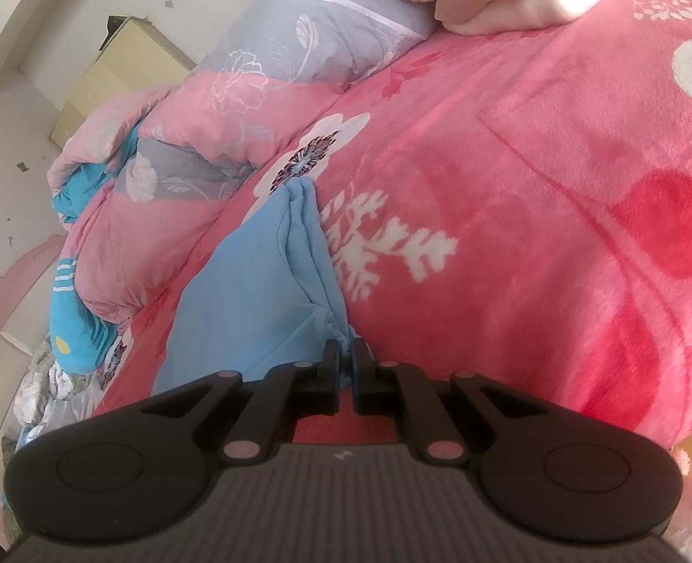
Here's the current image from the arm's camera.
How far from the camera would you say the spot at pixel [141, 144] is?
~54.9 centimetres
What depth would a depth sensor at the camera report for the spot at pixel [139, 181]?
~56.5 centimetres
How far away from the viewer does the spot at pixel [364, 134] sit?
~37.5 centimetres
